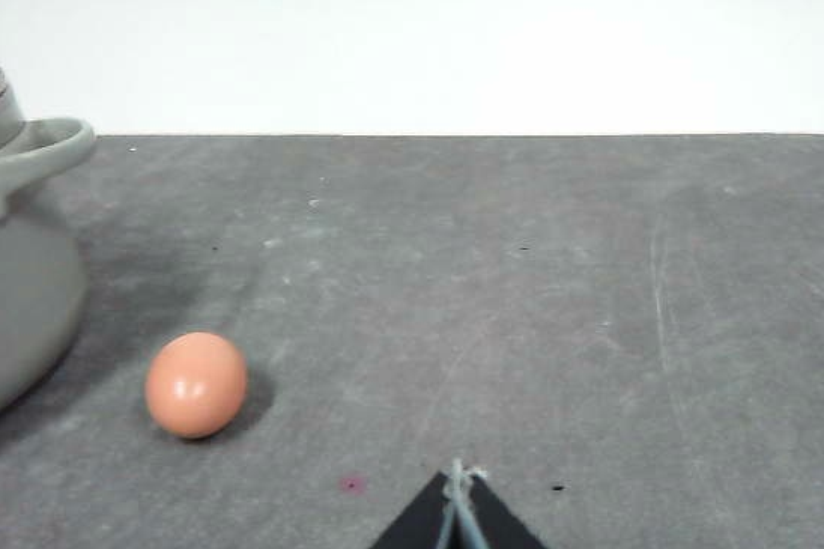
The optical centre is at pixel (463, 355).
Please provide the x, y, z coordinates, in inches, of the egg in a frame centered at the closed fingertips of the gripper and aligned with the camera (x right, y down, z forward).
Answer: (-4.6, -0.5, 6.6)
